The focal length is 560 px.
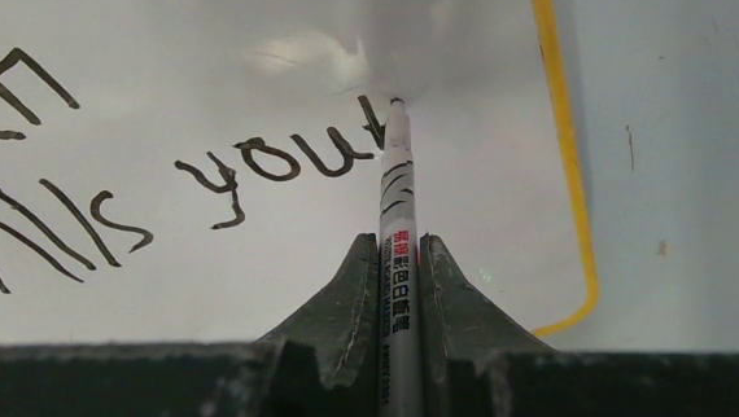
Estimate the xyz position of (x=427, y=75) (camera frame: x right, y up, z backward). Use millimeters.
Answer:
(19, 44, -182)

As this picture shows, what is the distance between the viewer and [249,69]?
178mm

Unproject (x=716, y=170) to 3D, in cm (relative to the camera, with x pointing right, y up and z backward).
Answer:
(18.8, 2.1, -28.9)

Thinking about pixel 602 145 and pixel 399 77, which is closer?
pixel 399 77

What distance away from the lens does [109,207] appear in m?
0.213

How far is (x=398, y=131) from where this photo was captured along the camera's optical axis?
0.571 ft

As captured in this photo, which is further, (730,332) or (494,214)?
(730,332)

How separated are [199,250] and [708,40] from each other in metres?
0.286

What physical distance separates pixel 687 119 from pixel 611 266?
0.091m

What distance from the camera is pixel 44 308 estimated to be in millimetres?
248

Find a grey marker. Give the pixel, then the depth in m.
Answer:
(397,245), 0.128 m

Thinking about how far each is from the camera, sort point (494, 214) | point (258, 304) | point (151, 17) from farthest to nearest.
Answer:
point (258, 304)
point (494, 214)
point (151, 17)

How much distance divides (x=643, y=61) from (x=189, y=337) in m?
0.279

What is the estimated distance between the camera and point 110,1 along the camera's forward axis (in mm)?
162

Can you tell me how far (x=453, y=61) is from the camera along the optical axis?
0.179 metres

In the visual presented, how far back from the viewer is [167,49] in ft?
0.566

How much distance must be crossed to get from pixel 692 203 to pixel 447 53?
0.195m

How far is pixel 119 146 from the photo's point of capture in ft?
0.641
